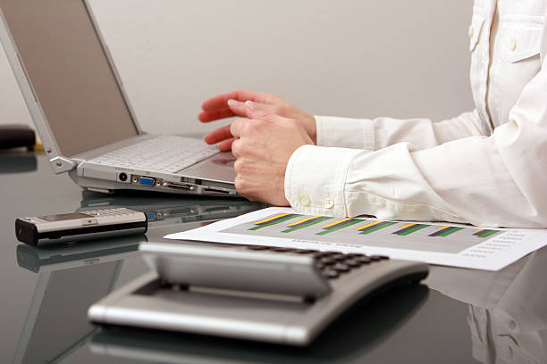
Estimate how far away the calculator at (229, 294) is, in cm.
102.1
